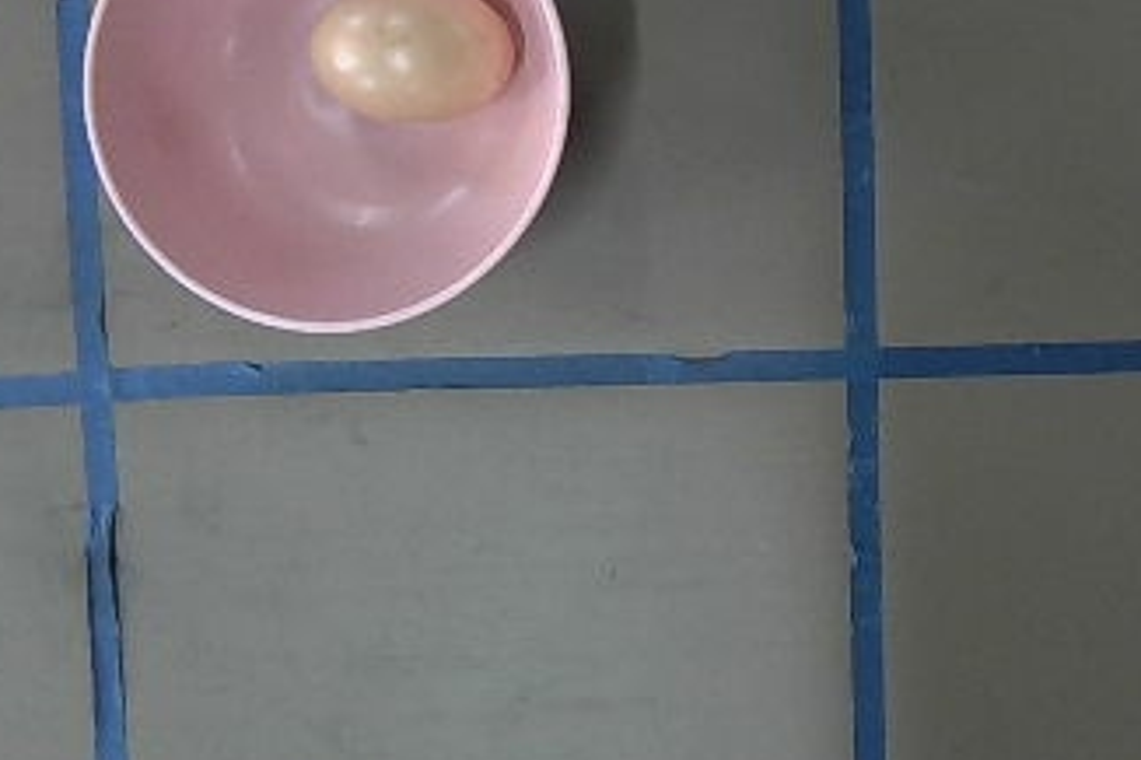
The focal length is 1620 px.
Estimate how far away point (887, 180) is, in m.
0.497
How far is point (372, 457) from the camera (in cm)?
50.7
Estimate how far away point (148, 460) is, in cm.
51.0
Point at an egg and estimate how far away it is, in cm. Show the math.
Location: (400, 47)
Edge pixels: (313, 50), (512, 50)
Apparent size = 512 - 313 = 199 px
Physical size ≈ 5.8 cm
Depth = focal length * physical size / apparent size = 1620 * 5.8 / 199 = 47.2 cm
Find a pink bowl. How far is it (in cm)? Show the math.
Location: (306, 215)
Edge pixels: (85, 87), (568, 87)
Apparent size = 568 - 85 = 483 px
Physical size ≈ 13.3 cm
Depth = focal length * physical size / apparent size = 1620 * 13.3 / 483 = 44.6 cm
